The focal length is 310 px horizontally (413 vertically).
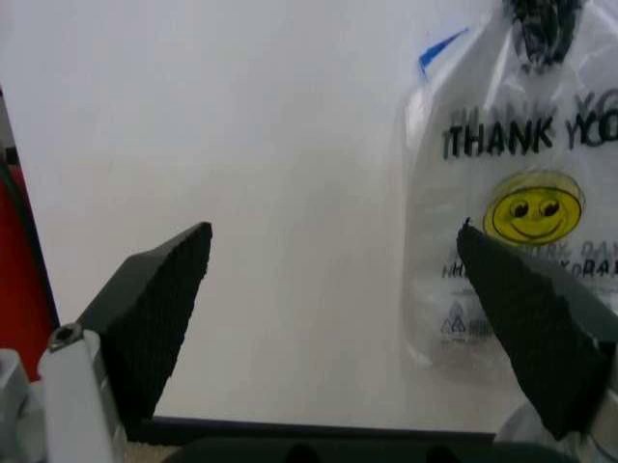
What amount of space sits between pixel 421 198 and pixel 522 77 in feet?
0.54

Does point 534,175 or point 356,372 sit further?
point 356,372

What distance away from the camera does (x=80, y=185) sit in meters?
0.52

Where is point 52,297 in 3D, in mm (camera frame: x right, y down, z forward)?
(-476, 91, 585)

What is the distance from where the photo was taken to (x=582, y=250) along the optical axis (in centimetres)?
42.0

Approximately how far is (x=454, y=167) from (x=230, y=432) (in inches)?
20.69

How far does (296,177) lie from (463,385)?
39.0 centimetres

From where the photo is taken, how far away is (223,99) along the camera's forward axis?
46.3cm

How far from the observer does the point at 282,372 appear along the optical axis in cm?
56.7

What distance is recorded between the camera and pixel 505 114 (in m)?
0.41

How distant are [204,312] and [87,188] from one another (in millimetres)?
246

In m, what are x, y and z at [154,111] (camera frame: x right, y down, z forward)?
(-0.233, -0.139, 0.477)

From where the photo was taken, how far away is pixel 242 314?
546mm

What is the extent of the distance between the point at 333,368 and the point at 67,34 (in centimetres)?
57.6

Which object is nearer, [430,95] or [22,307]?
[430,95]

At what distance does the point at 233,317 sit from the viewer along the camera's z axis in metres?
0.55

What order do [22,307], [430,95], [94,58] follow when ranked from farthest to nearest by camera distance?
1. [22,307]
2. [94,58]
3. [430,95]

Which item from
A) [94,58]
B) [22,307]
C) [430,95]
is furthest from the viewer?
[22,307]

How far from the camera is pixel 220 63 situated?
0.45 m

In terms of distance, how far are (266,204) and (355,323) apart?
0.21 meters

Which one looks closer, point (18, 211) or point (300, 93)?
point (300, 93)

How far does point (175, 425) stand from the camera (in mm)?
615

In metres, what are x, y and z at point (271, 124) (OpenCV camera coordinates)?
(-0.051, -0.120, 0.466)
